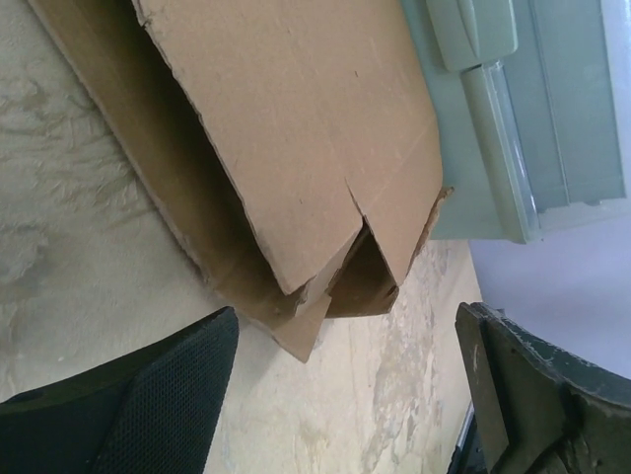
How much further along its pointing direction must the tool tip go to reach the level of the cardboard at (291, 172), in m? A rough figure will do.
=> 0.05 m along the approach axis.
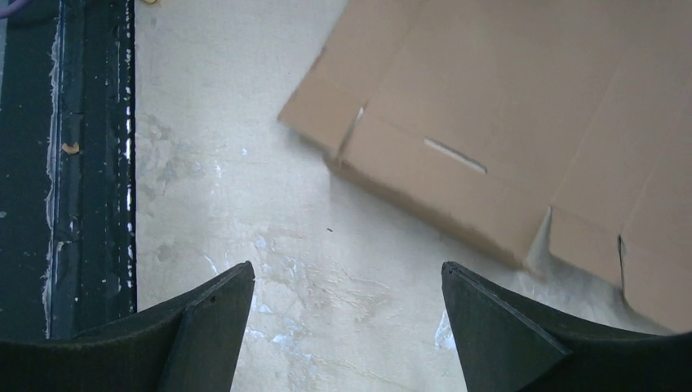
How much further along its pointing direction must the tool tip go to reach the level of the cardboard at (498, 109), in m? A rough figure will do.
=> 0.20 m along the approach axis.
